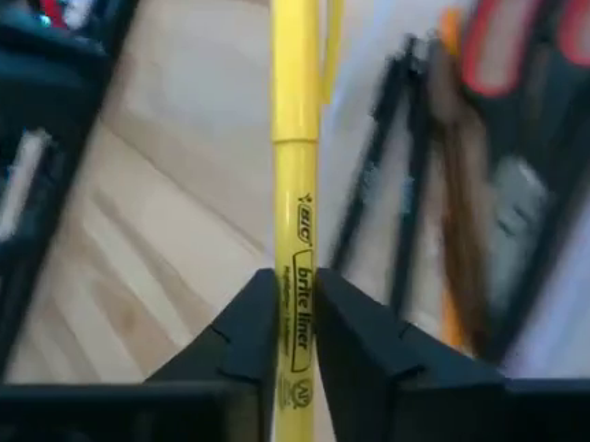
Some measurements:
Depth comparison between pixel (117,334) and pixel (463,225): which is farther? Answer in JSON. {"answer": "pixel (117,334)"}
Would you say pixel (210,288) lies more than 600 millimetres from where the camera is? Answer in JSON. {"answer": false}
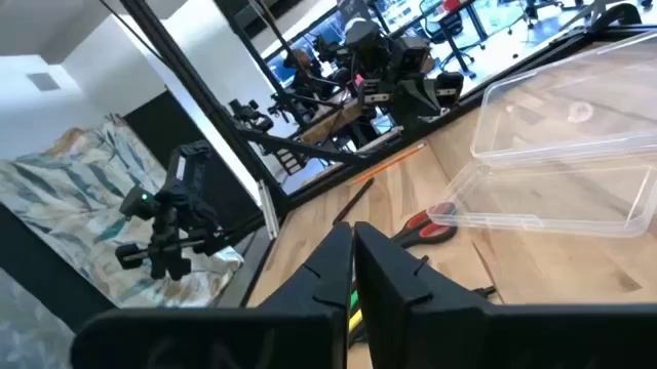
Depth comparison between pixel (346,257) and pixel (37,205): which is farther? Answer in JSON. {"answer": "pixel (37,205)"}
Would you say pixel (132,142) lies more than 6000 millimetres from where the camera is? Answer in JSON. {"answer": false}
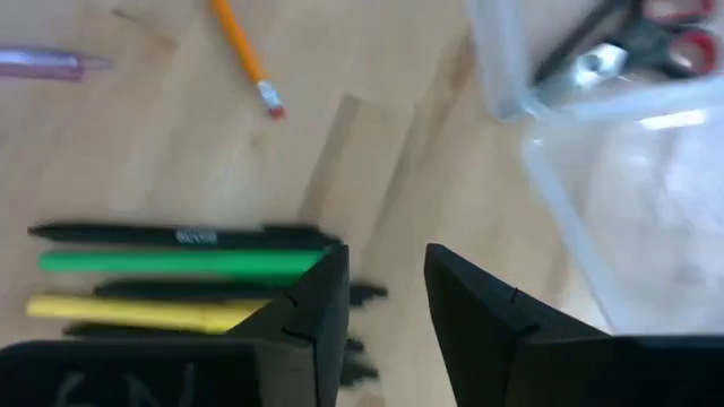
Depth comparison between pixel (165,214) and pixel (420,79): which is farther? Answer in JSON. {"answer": "pixel (420,79)"}
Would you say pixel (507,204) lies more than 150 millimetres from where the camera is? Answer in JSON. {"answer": true}
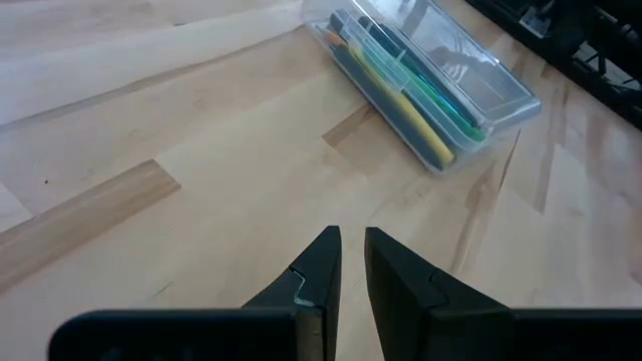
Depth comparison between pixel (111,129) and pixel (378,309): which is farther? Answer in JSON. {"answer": "pixel (111,129)"}
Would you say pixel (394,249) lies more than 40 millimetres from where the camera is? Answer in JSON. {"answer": true}
